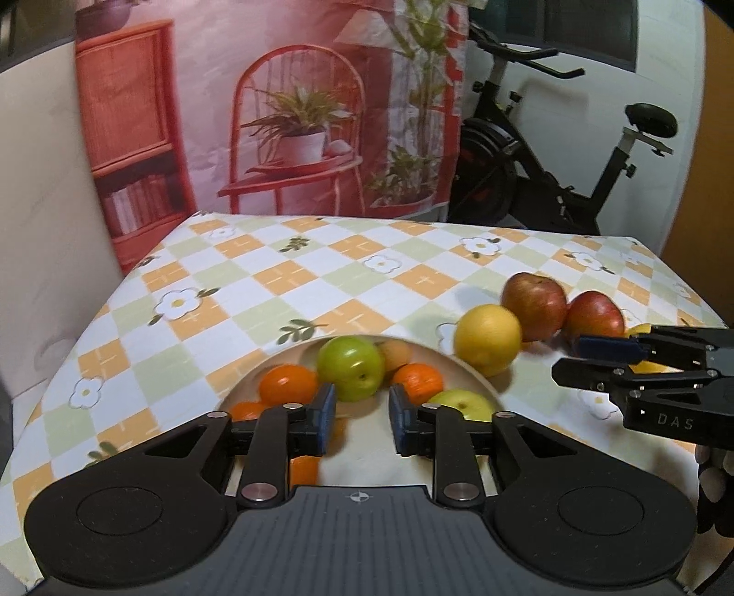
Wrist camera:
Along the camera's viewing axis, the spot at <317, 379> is 23.1 centimeters out.
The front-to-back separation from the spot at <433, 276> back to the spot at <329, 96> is 40.0 centimeters.
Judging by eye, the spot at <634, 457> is 19.1 centimeters from the camera.
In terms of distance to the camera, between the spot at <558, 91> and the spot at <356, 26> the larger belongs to the spot at <558, 91>.
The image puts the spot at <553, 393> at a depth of 25.2 centimeters.
